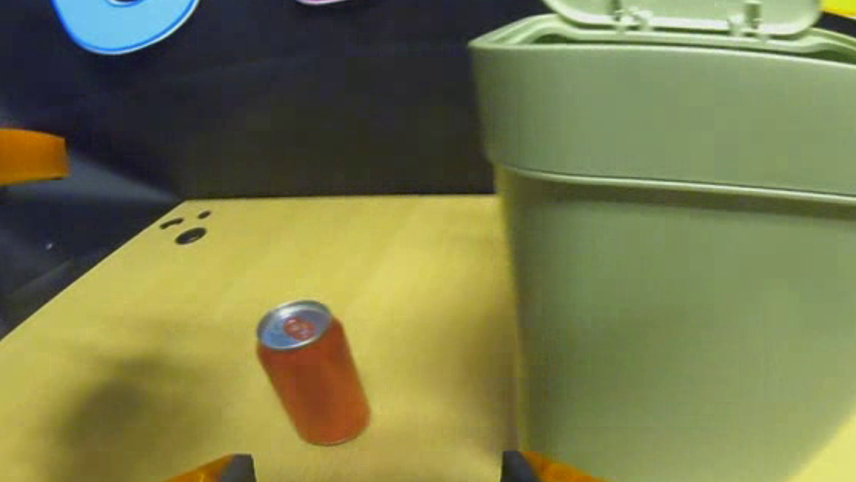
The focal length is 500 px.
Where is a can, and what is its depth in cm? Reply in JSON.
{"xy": [304, 344], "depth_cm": 30.4}
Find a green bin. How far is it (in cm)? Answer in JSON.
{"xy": [735, 154], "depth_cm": 10.5}
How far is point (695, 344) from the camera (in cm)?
14.8
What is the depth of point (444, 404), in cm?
37.1
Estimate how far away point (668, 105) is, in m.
0.11
